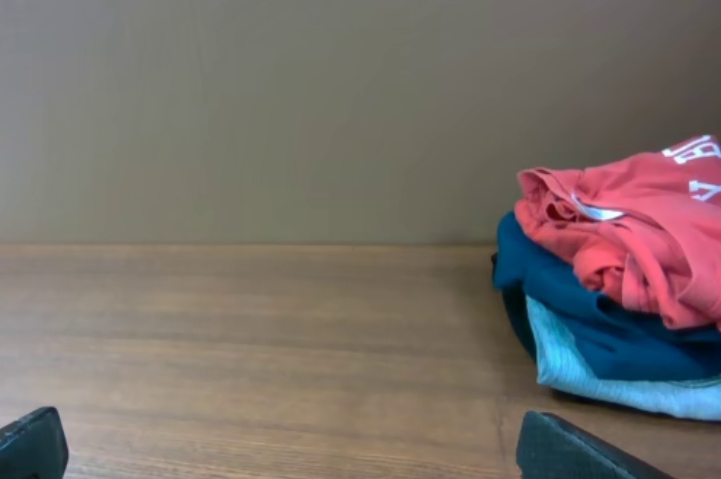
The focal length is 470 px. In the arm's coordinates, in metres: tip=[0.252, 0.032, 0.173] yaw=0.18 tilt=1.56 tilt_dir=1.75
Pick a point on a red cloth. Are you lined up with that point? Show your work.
Red cloth: pixel (653, 218)
Going straight down, the gripper lands: below the image
Gap right in the image: about 0.249 m
Gap up in the image: about 0.250 m
Image right, in the arm's axes = (cos(yaw), sin(yaw)) = (cos(0.18), sin(0.18)) = (0.984, 0.179)
Image up, in the arm's axes = (-sin(yaw), cos(yaw)) = (-0.179, 0.984)
Move = gap right * image right + gap up * image up = 0.249 * (0.984, 0.179) + 0.250 * (-0.179, 0.984) = (0.200, 0.291) m
Goal = tip + move = (0.252, 0.032) + (0.200, 0.291) = (0.452, 0.323) m
Length of the move = sqrt(0.200^2 + 0.291^2) = 0.353 m
Lined up (within 0.02 m)? 0.353 >= 0.02, so no
